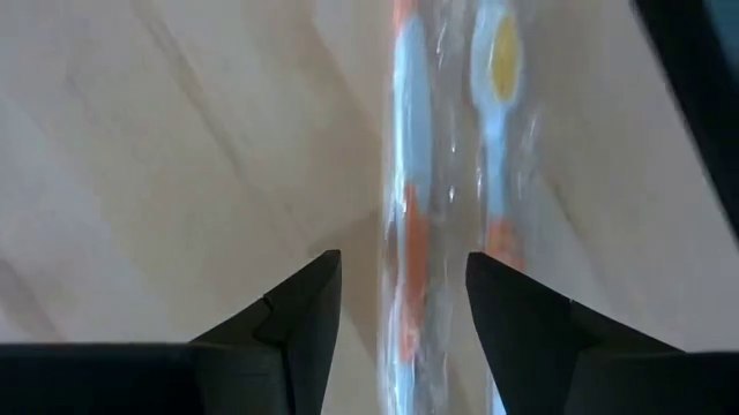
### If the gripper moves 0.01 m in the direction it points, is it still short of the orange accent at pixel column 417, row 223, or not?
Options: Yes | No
Yes

